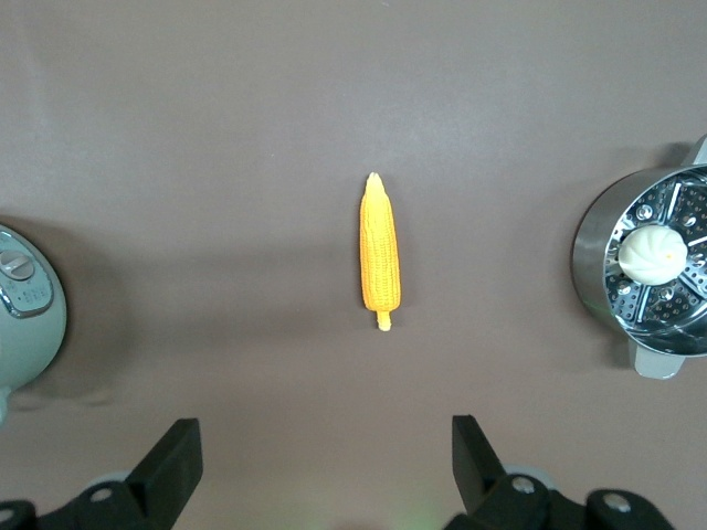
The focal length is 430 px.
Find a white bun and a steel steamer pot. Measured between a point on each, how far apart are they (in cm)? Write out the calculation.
White bun: pixel (650, 251), depth ≈ 54.9 cm
Steel steamer pot: pixel (603, 265), depth ≈ 51.3 cm
Offset across the image ≈ 8.4 cm
Depth offset = 54.9 − 51.3 = 3.6 cm
Straight-line distance = √(offset across the image² + depth offset²) = √(8.4² + 3.6²) = 9.1 cm
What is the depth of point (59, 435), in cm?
64.0
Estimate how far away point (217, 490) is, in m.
0.658
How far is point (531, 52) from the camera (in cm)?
53.6
